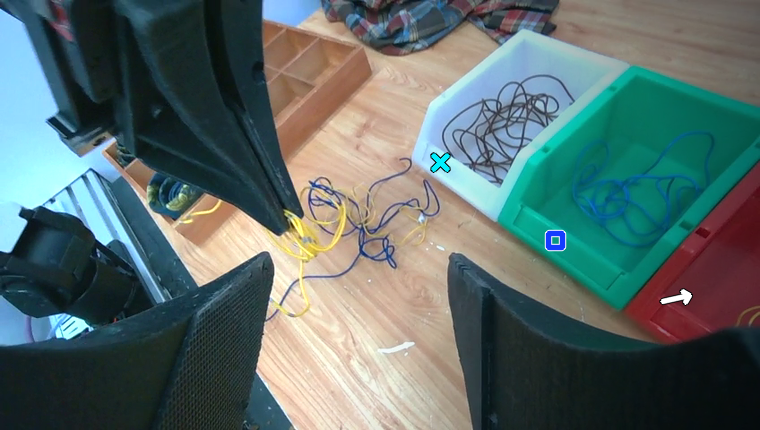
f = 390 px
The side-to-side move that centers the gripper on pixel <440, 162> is 71 millimetres to the right.
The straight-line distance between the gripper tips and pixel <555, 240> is 228 millimetres.
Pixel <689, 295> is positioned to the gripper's right.
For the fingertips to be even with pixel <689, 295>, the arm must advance 65 millimetres.
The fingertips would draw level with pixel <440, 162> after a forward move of 216 millimetres.
